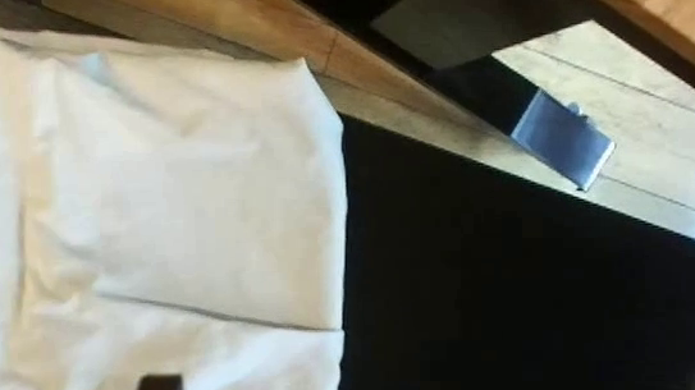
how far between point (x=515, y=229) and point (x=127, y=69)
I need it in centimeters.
Just about 24.5 cm.
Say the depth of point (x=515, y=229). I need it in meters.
0.574 m or so.
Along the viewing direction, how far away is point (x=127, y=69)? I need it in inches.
The camera is 20.5 in from point (x=127, y=69).
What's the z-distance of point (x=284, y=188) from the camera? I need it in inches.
Roughly 21.3 in.
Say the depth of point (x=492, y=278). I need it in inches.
The depth is 22.6 in.
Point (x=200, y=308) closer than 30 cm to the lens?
no
